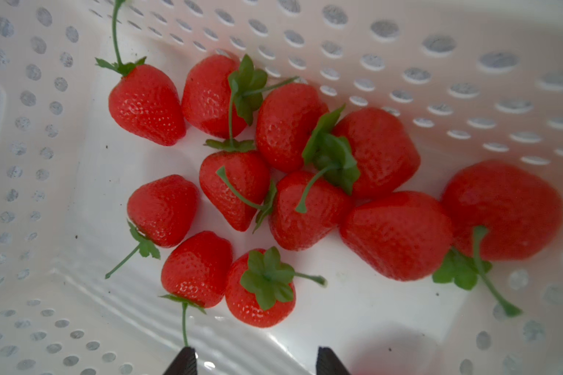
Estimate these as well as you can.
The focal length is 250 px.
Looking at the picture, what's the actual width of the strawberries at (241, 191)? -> 3.5 cm
